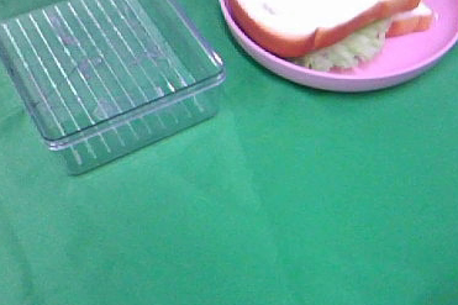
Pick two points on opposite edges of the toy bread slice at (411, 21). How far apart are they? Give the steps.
True size: about 4.2 cm
Endpoints: (387, 33), (432, 11)
Apparent size = sqrt((432 - 387)^2 + (33 - 11)^2) = 50 px
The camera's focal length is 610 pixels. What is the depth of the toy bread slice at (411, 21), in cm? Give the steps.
Depth = focal length * true size / apparent size = 610 * 4.2 / 50 = 51.2 cm
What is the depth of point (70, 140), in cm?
39.5
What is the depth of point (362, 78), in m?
0.460
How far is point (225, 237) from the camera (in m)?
0.413
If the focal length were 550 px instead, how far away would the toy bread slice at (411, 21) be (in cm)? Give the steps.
Depth = focal length * true size / apparent size = 550 * 4.2 / 50 = 46.2 cm
